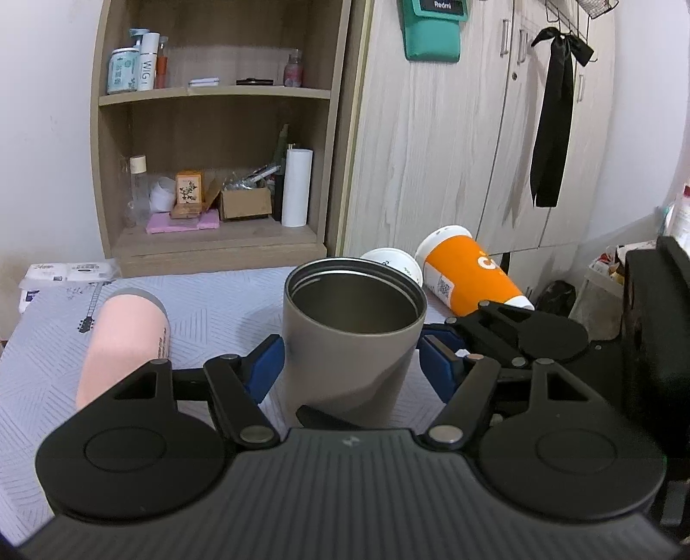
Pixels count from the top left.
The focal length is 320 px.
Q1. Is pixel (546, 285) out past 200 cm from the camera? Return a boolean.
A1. False

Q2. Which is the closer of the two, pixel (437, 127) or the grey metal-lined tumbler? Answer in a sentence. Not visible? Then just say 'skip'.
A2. I'd say the grey metal-lined tumbler.

